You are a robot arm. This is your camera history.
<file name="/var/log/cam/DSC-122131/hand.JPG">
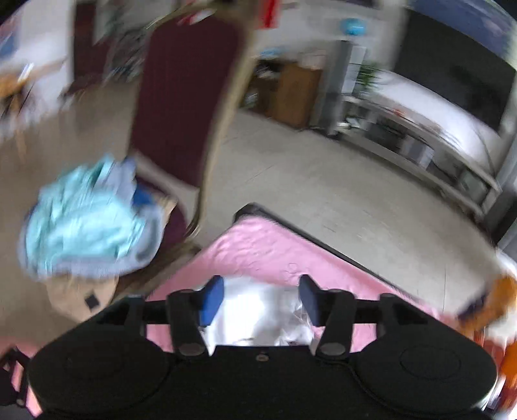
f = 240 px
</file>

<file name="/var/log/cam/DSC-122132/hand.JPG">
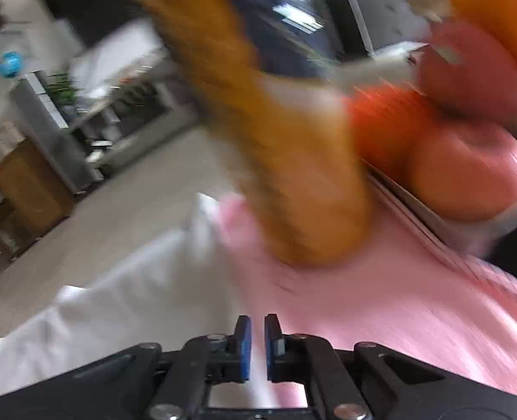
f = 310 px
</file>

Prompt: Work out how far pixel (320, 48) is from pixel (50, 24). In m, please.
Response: 2.24

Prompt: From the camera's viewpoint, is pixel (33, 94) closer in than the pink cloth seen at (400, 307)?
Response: no

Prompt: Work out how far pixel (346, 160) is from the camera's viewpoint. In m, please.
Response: 0.18

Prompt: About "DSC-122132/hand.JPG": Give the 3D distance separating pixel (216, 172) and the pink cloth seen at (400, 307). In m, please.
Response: 1.19

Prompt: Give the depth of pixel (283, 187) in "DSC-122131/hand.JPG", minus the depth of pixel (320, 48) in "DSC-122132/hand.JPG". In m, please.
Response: 1.26

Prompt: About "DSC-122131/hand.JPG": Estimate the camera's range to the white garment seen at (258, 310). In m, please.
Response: 0.42

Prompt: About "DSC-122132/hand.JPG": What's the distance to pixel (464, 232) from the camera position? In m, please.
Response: 0.15

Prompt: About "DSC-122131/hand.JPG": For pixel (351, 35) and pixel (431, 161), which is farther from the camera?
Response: pixel (431, 161)

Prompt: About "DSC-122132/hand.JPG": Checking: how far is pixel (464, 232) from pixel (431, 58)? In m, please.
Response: 0.12

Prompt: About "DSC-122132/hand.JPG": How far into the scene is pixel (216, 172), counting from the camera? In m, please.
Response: 1.31

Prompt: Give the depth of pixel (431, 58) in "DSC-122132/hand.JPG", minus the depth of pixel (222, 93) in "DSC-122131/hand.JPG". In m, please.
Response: -0.22

